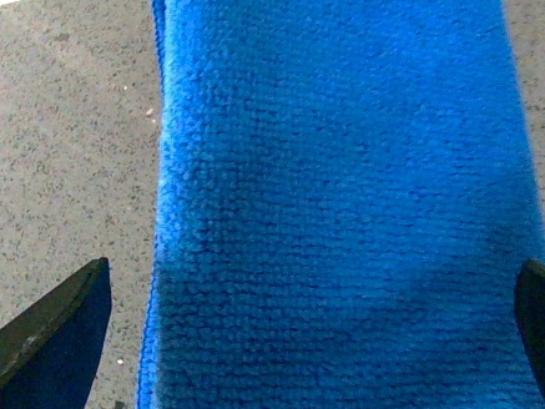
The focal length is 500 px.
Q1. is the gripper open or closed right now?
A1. it's open, with its fingers wide apart.

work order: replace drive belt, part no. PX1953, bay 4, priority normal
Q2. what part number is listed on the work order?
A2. the part number is PX1953.

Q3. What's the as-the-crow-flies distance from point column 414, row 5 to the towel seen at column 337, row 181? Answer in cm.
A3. about 5.9 centimeters

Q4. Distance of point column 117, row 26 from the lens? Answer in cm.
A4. about 33.9 centimeters

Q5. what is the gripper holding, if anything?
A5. nothing that i can see

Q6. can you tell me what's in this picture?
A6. a bright blue terry-style cloth lies on a speckled gray-beige surface, with dark gripper fingers at the left and right edges.

